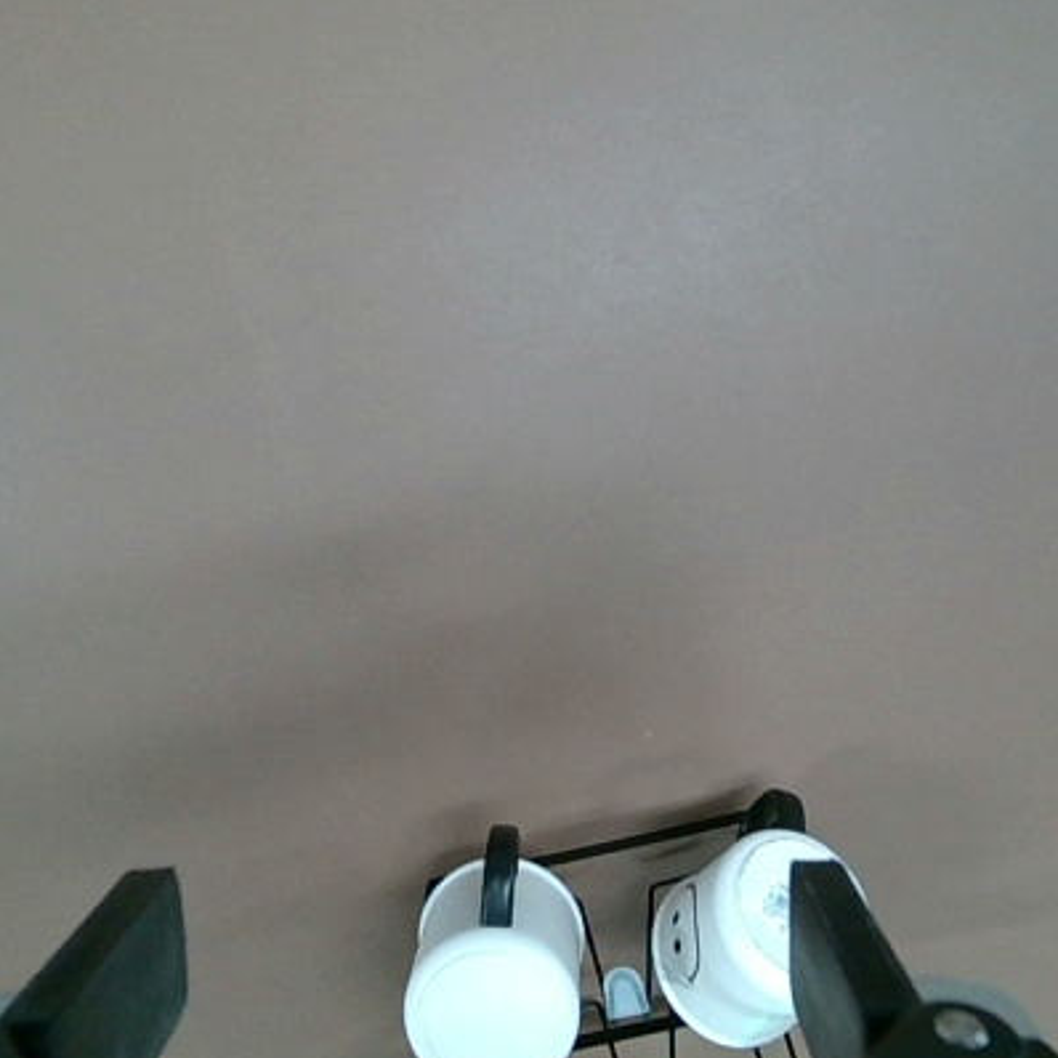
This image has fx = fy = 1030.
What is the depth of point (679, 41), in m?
0.57
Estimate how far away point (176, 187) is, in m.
0.58
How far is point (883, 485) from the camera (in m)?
0.62
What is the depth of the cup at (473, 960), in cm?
51.5
